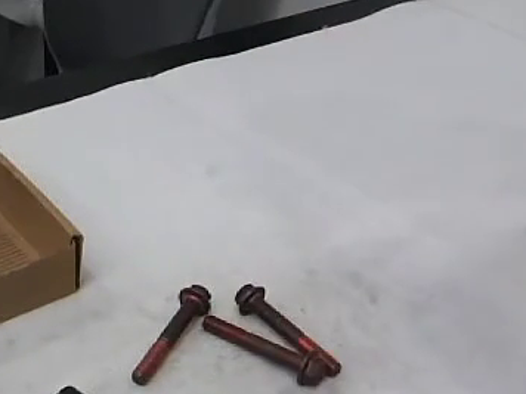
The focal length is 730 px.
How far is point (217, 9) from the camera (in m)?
0.936
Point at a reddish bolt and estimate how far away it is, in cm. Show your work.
Location: (250, 297)
Edge pixels: (238, 290), (339, 362)
Apparent size = sqrt((339 - 238)**2 + (362 - 290)**2) = 124 px
Real size ~ 7.0 cm
Distance = focal length * real size / apparent size = 730 * 7.0 / 124 = 41.2 cm
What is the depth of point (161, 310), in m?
0.426
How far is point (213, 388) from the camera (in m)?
0.382
